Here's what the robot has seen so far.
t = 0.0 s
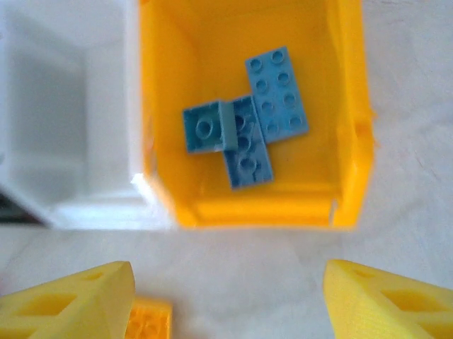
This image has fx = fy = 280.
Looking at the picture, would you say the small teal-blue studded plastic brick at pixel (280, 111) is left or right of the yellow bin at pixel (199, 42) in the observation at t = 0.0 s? right
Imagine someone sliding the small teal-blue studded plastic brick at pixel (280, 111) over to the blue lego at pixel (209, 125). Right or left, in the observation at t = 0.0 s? left
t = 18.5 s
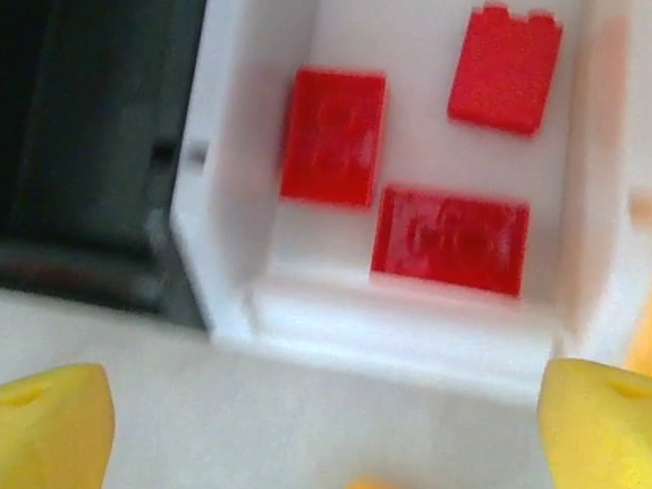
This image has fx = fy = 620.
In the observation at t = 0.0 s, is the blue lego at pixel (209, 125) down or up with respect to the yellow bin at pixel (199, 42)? down
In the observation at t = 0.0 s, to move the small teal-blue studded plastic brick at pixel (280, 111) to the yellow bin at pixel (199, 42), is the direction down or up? up
